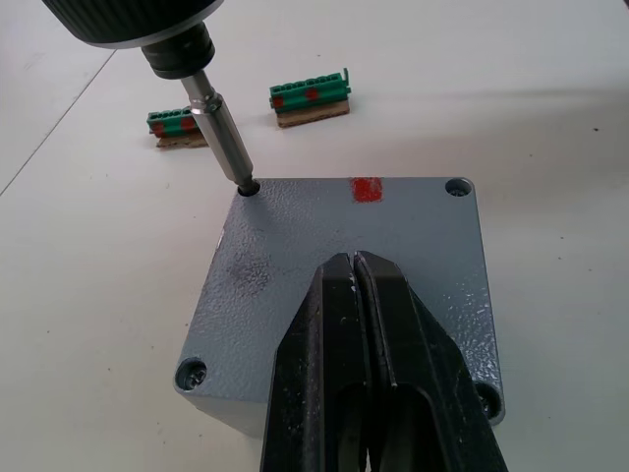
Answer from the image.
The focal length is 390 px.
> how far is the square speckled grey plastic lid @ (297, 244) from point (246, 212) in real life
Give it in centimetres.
2.2
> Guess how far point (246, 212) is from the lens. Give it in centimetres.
12.2
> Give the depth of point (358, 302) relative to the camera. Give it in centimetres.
8.0
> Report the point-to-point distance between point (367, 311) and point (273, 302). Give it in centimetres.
3.0
